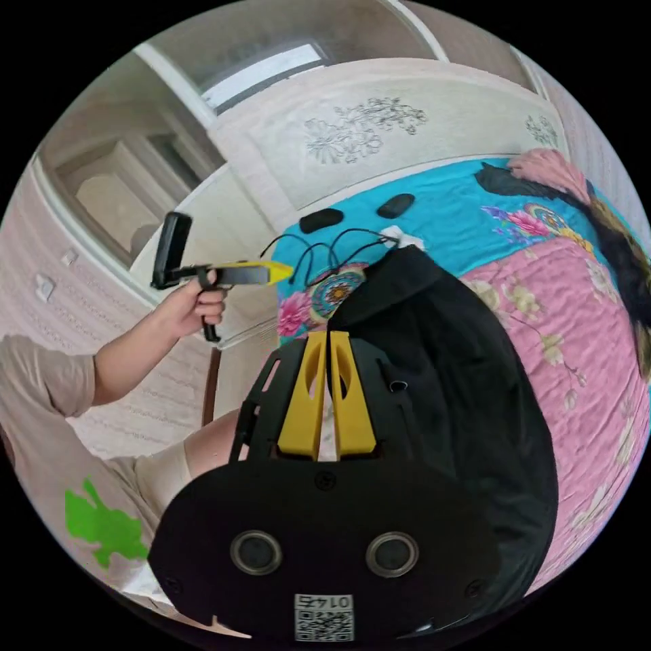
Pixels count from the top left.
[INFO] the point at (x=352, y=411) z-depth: 69 mm
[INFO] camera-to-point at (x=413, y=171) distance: 434 mm
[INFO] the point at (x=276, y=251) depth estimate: 568 mm
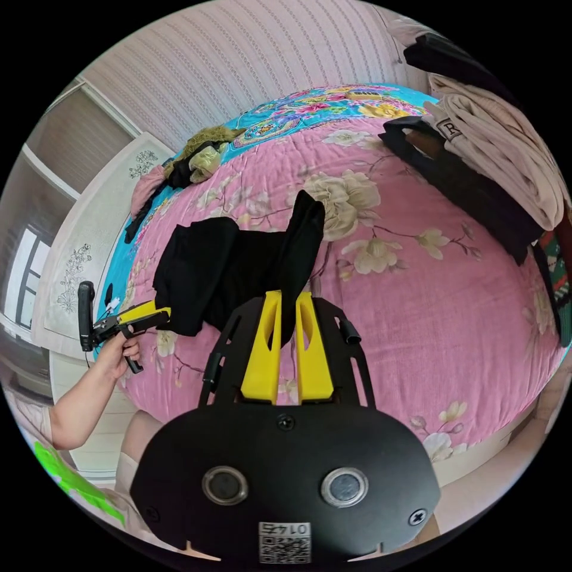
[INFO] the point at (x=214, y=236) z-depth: 287 mm
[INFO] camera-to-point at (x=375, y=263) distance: 187 mm
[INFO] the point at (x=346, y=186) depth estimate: 244 mm
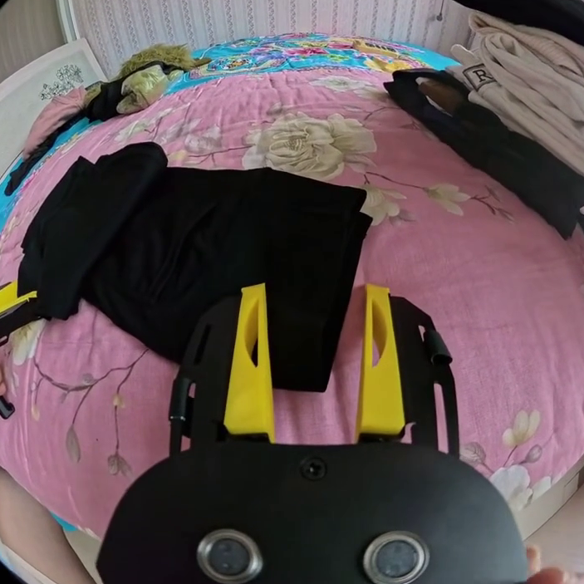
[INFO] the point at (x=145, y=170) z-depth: 205 mm
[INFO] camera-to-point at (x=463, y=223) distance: 168 mm
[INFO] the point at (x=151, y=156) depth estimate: 211 mm
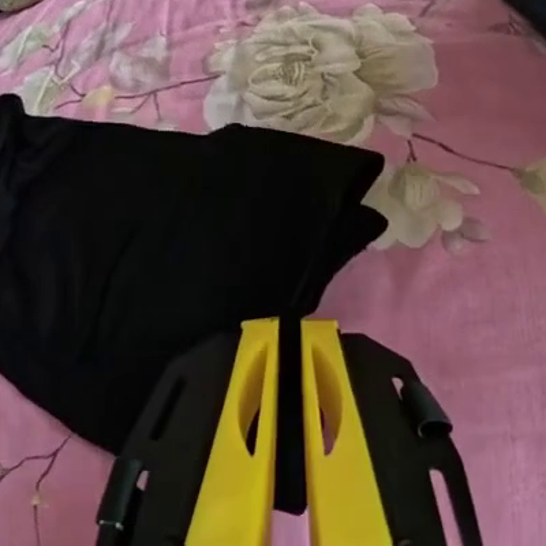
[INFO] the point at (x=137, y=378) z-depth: 171 mm
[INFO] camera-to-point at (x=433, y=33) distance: 240 mm
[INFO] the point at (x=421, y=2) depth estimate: 257 mm
